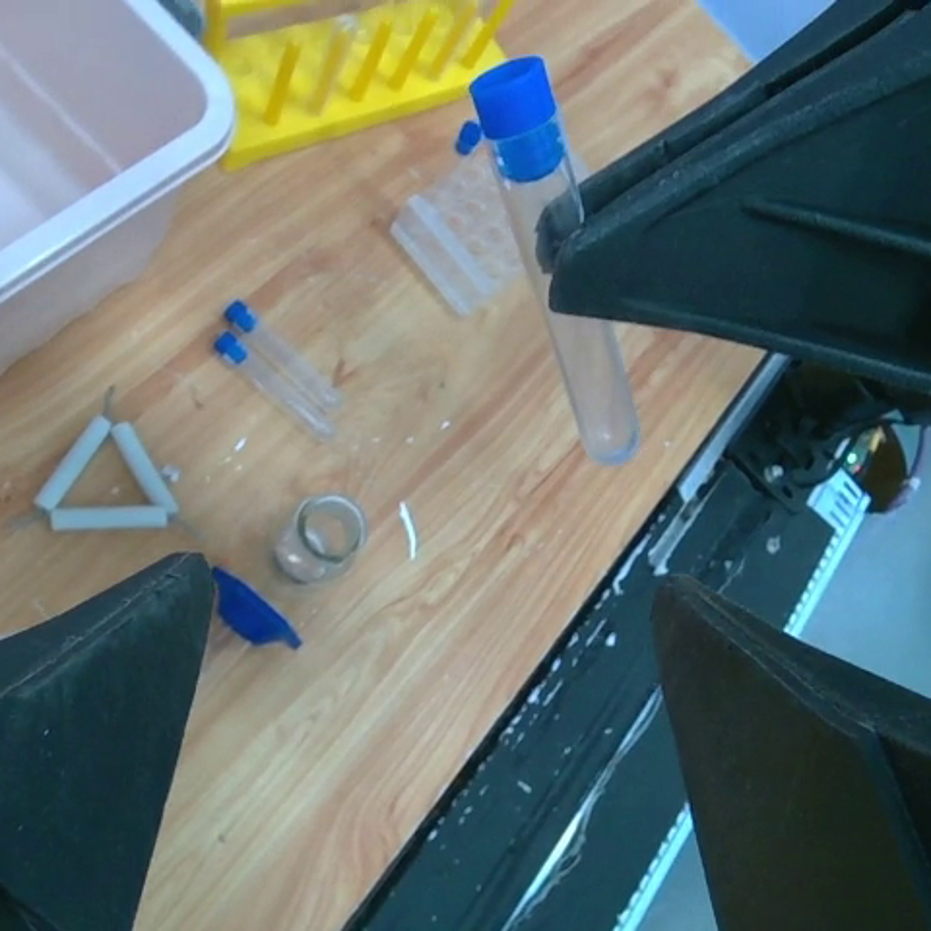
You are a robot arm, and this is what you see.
<question>What would the small vial @ (326, 532) measure tip to tip?
(A) 4.9 cm
(B) 7.0 cm
(C) 9.9 cm</question>
<answer>A</answer>
<question>Q: distance between the small vial @ (326, 532) and the yellow holed rack @ (332, 76)?
(A) 28.6 cm
(B) 51.8 cm</question>
<answer>A</answer>
<question>How wide is the small vial @ (326, 532), so I know how far to open the claw?
(A) 5.8 cm
(B) 3.4 cm
(C) 1.9 cm
(D) 1.1 cm</question>
<answer>B</answer>
